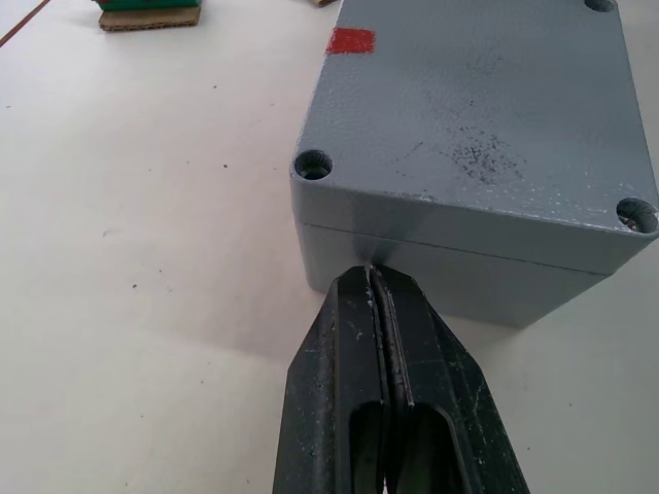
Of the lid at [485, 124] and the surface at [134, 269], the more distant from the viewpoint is the surface at [134, 269].
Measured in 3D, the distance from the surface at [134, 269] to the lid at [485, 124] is 11.5 cm.
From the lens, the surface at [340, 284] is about 8.6 cm away.
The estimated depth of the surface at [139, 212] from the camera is 14.5 cm.
